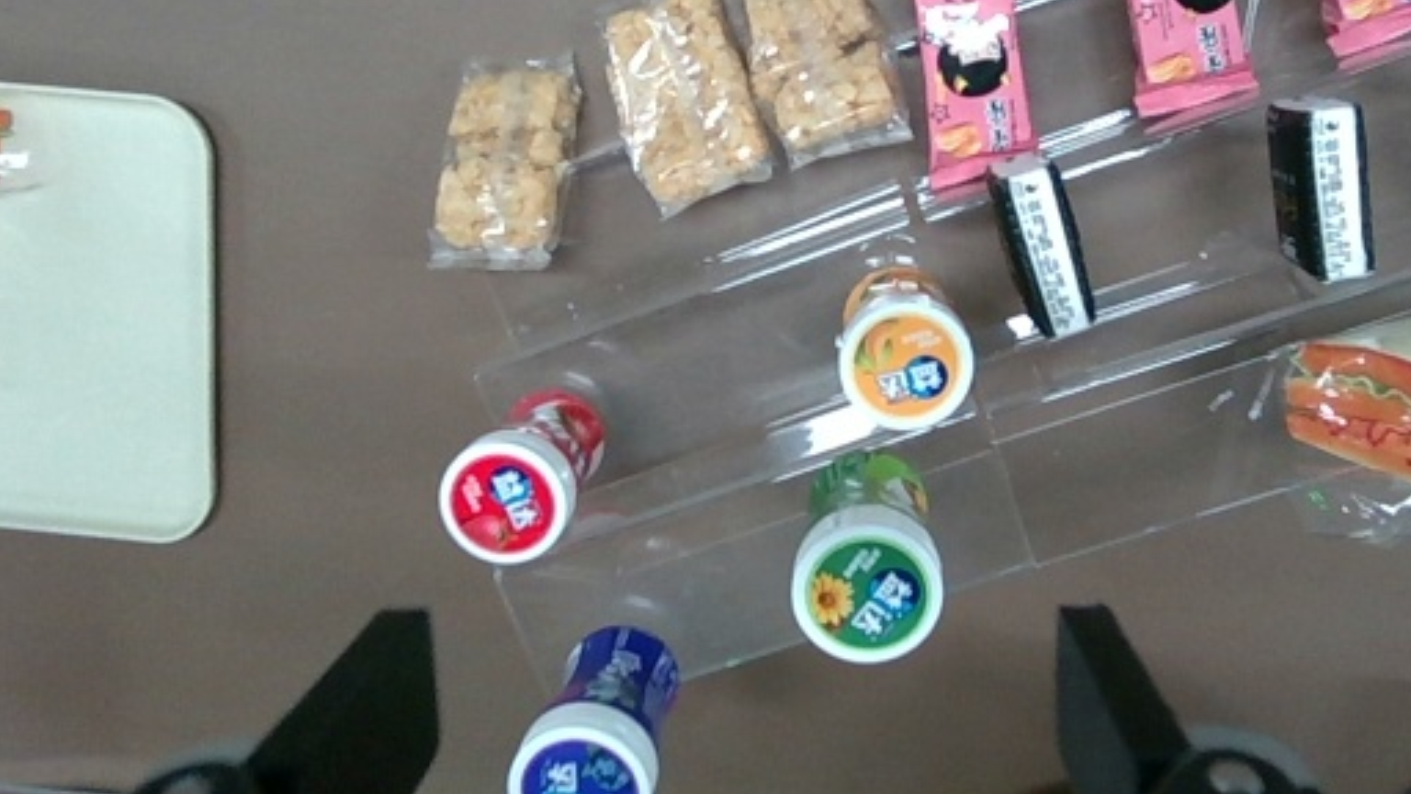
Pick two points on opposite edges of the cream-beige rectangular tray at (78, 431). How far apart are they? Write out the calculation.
True size ≈ 26.8 cm
Opposite edges: (71, 89), (71, 533)
Size in pixels = 533 - 89 = 444 px
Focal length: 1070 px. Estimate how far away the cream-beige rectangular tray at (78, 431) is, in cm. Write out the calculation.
Distance = focal length × true size / size in pixels = 1070 × 26.8 / 444 = 64.6 cm
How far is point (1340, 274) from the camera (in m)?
0.445
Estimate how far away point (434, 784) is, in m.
0.660
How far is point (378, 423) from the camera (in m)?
0.625
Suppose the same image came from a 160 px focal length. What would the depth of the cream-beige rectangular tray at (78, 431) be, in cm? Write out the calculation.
Distance = focal length × true size / size in pixels = 160 × 26.8 / 444 = 9.7 cm
